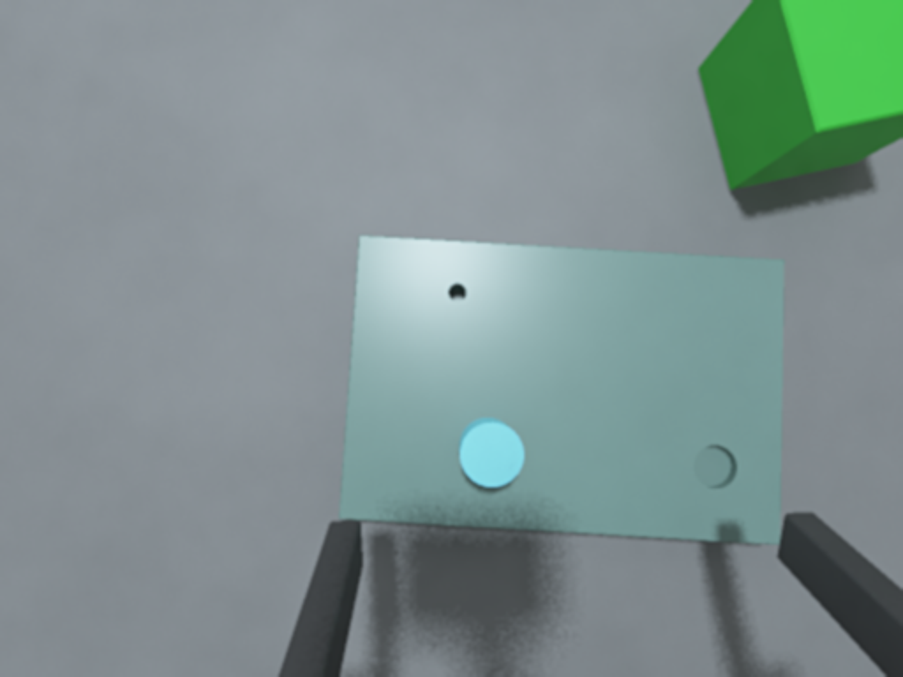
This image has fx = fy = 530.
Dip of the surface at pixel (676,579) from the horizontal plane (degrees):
0
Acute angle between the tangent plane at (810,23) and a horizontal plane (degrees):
0
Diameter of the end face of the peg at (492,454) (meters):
0.019
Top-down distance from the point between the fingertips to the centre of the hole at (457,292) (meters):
0.075
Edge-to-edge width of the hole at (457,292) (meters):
0.006
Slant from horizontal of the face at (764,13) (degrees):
90
